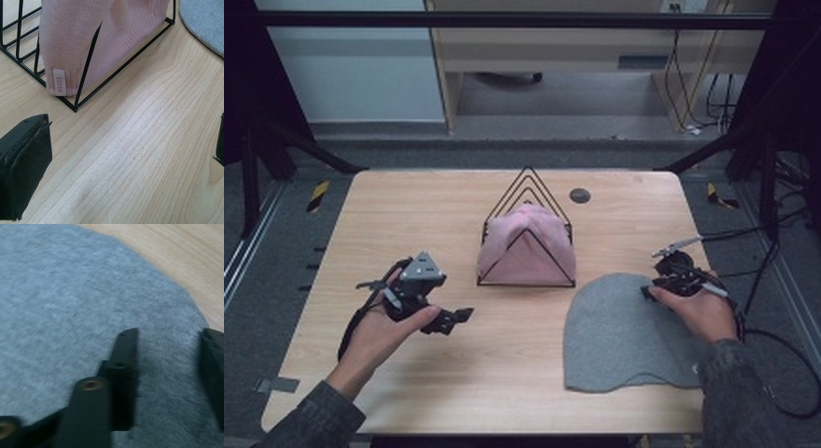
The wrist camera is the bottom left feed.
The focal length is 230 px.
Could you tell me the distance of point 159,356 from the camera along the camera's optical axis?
0.089 meters

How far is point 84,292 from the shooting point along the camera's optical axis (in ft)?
0.388

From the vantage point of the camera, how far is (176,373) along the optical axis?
86mm

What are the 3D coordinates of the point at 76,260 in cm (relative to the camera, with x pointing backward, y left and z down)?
(-12.2, 1.8, -3.8)

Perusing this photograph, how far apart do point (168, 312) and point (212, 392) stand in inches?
1.40

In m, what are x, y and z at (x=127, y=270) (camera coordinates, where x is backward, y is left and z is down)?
(-0.115, -0.008, -0.033)

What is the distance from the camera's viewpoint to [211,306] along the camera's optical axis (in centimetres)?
11.2

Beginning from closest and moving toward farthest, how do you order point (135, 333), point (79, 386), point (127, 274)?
point (79, 386) < point (135, 333) < point (127, 274)

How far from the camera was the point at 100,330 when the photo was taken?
0.372ft

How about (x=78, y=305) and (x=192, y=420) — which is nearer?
(x=192, y=420)

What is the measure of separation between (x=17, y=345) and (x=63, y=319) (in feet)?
0.082

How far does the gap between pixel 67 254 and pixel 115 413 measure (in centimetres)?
8.7

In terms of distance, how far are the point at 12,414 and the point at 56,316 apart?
0.049m

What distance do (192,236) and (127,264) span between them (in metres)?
0.042

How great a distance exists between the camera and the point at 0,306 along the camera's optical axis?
12.5 centimetres

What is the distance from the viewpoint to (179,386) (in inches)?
3.37

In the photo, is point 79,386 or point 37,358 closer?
point 79,386

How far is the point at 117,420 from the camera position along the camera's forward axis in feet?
0.241

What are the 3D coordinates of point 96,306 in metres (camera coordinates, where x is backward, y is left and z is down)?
(-0.116, 0.007, -0.014)

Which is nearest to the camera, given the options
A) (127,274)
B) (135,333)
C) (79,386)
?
(79,386)

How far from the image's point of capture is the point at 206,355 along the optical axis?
7.9 cm

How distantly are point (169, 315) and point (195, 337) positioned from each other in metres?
0.014

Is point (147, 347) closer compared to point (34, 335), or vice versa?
point (147, 347)
